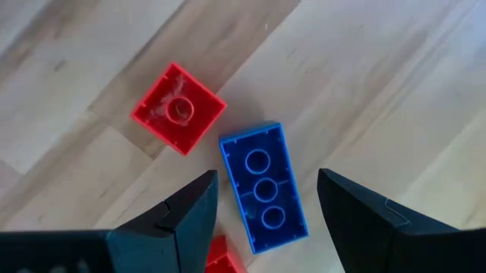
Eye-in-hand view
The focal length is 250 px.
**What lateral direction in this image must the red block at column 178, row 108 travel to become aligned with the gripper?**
right

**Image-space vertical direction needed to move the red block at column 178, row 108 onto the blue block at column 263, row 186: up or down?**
down

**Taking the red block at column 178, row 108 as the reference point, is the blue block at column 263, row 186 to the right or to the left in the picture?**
right

